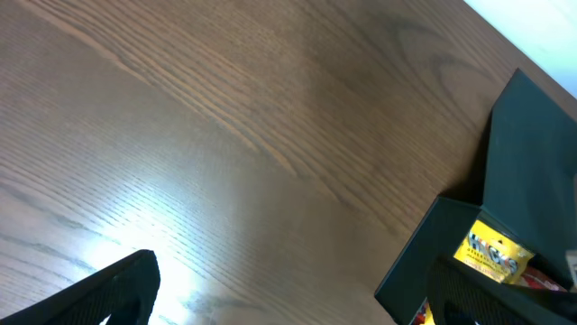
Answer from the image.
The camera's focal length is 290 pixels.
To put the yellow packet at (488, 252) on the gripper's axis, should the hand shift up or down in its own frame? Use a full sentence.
To aim directly at the yellow packet at (488, 252), the end effector must shift, in its own frame, down.
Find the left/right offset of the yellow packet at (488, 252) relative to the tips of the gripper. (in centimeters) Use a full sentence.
The horizontal offset in the image from the tool tip to the yellow packet at (488, 252) is 25.3 cm to the right.
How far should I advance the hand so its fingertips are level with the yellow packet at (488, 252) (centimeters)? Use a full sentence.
The forward distance from the fingertips along the gripper's pointing direction to the yellow packet at (488, 252) is 21.3 cm.
